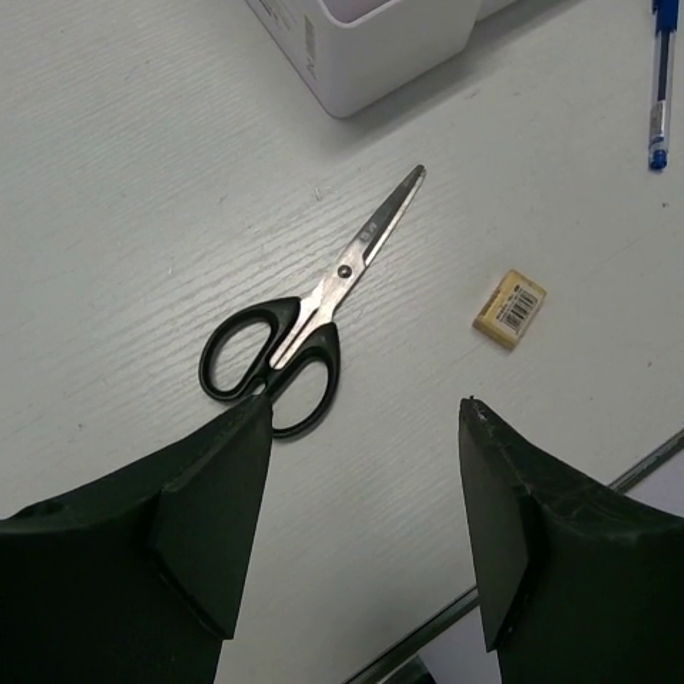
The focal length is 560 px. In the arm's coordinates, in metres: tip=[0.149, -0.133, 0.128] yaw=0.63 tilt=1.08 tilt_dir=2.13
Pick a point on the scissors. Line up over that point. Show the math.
Scissors: pixel (302, 338)
Spot straight below the gripper: (341, 429)
Offset right in the picture ≈ -0.020 m
Offset up in the picture ≈ 0.043 m
Picture right, in the arm's axes = (cos(yaw), sin(yaw)) = (cos(0.63), sin(0.63)) = (0.808, 0.589)
Picture up, in the arm's axes = (-sin(yaw), cos(yaw)) = (-0.589, 0.808)
Move = offset right × picture right + offset up × picture up = -0.020 × (0.808, 0.589) + 0.043 × (-0.589, 0.808) = (-0.041, 0.023) m
Goal = tip + move = (0.149, -0.133) + (-0.041, 0.023) = (0.108, -0.110) m
Distance to move = √((-0.041)² + 0.023²) = 0.047 m
Lined up to begin with (within 0.02 m)? 0.047 ≥ 0.02, so no
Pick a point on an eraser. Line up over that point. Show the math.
Eraser: pixel (509, 312)
Spot straight below the gripper: (341, 429)
Offset right in the picture ≈ 0.080 m
Offset up in the picture ≈ 0.057 m
Picture right, in the arm's axes = (cos(yaw), sin(yaw)) = (cos(0.63), sin(0.63)) = (0.808, 0.589)
Picture up, in the arm's axes = (-sin(yaw), cos(yaw)) = (-0.589, 0.808)
Move = offset right × picture right + offset up × picture up = 0.080 × (0.808, 0.589) + 0.057 × (-0.589, 0.808) = (0.031, 0.093) m
Goal = tip + move = (0.149, -0.133) + (0.031, 0.093) = (0.180, -0.040) m
Distance to move = √(0.031² + 0.093²) = 0.098 m
Lined up to begin with (within 0.02 m)? 0.098 ≥ 0.02, so no
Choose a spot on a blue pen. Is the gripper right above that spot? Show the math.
Blue pen: pixel (664, 50)
Spot straight below the gripper: (341, 429)
Offset right in the picture ≈ 0.180 m
Offset up in the picture ≈ 0.214 m
Picture right, in the arm's axes = (cos(yaw), sin(yaw)) = (cos(0.63), sin(0.63)) = (0.808, 0.589)
Picture up, in the arm's axes = (-sin(yaw), cos(yaw)) = (-0.589, 0.808)
Move = offset right × picture right + offset up × picture up = 0.180 × (0.808, 0.589) + 0.214 × (-0.589, 0.808) = (0.019, 0.279) m
Goal = tip + move = (0.149, -0.133) + (0.019, 0.279) = (0.168, 0.146) m
Distance to move = √(0.019² + 0.279²) = 0.280 m
Lined up (within 0.02 m)? 0.280 ≥ 0.02, so no
